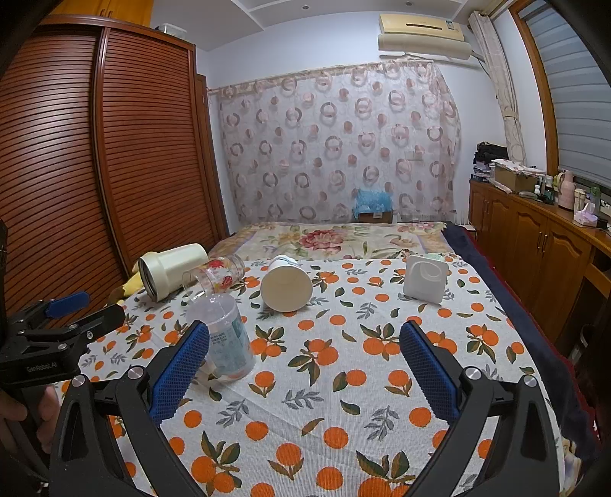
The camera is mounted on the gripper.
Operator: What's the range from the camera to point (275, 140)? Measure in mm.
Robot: Roughly 2037 mm from the viewpoint.
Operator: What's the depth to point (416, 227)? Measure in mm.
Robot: The camera is 1343 mm from point (416, 227).
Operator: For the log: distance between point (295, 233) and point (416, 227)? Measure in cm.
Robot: 76.0 cm or so.
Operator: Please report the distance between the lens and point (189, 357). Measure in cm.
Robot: It's 8.6 cm away.
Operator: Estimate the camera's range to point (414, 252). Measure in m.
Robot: Looks like 0.994 m.
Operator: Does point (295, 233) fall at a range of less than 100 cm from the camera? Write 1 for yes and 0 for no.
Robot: 0
